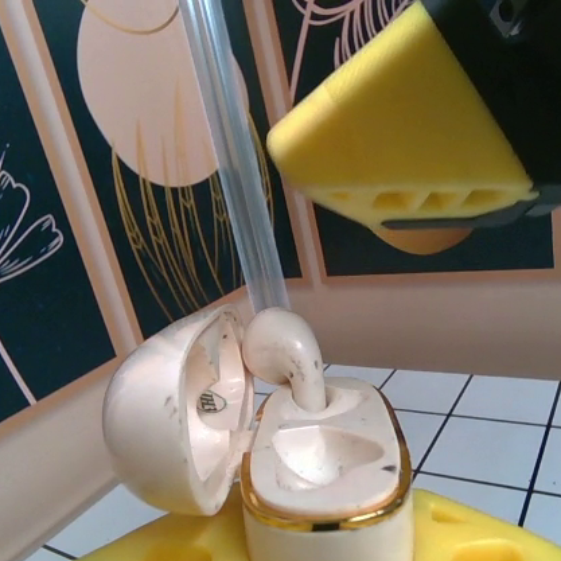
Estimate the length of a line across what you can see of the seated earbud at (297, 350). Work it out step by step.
Physical size ≈ 1.1 cm
Opposite edges: (274, 384), (311, 331)
Size in pixels = √((311 − 274)² + (384 − 331)²) = 65 px
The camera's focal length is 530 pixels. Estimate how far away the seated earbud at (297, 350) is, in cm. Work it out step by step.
Distance = focal length × physical size / size in pixels = 530 × 1.1 / 65 = 9.0 cm
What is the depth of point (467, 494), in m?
0.453
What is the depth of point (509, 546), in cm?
7.1
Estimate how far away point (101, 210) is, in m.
0.597
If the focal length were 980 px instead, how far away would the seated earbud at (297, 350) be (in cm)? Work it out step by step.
Distance = focal length × physical size / size in pixels = 980 × 1.1 / 65 = 16.6 cm
